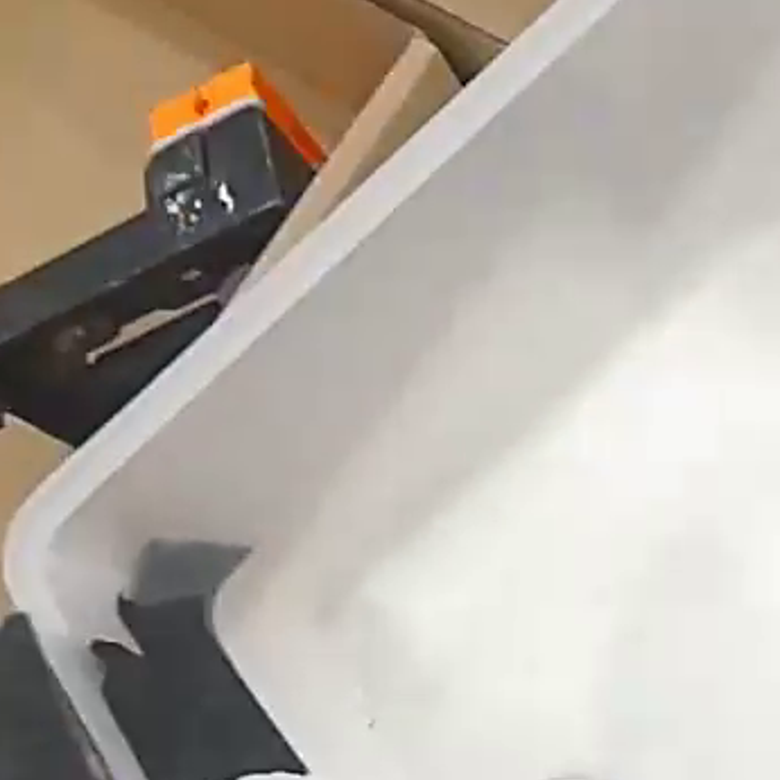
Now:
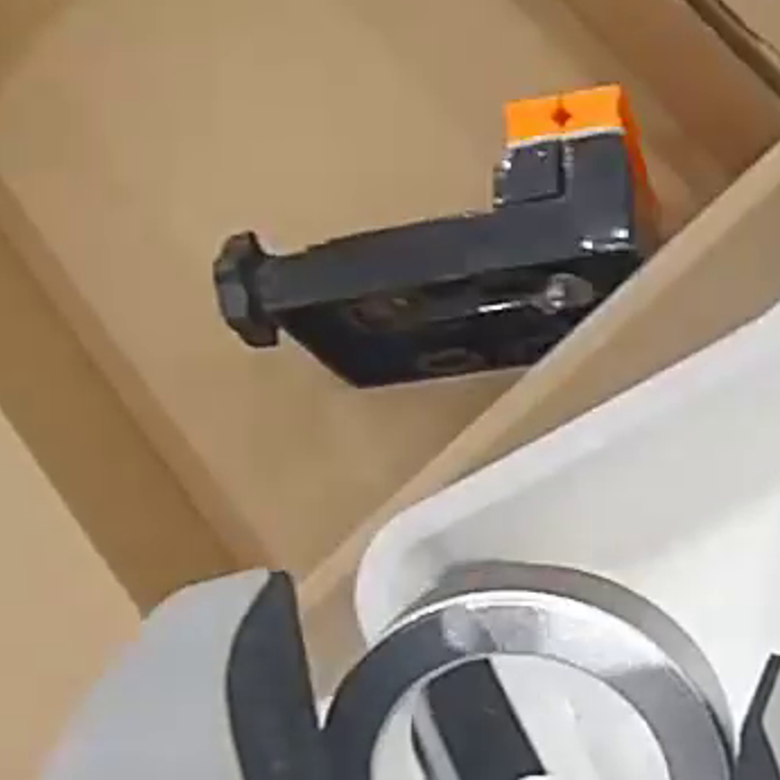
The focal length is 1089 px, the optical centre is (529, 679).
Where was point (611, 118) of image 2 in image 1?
[247, 93]
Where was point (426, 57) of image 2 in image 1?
[120, 130]
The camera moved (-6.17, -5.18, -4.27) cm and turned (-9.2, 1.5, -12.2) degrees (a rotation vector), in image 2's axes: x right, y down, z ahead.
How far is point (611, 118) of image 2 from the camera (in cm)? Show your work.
Same point in image 1: (247, 93)
Lens distortion: too large to triangulate
Estimated depth ≈ 27.7 cm
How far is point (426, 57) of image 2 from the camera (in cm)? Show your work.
Same point in image 1: (120, 130)
Lens distortion: too large to triangulate
Estimated depth ≈ 35.3 cm
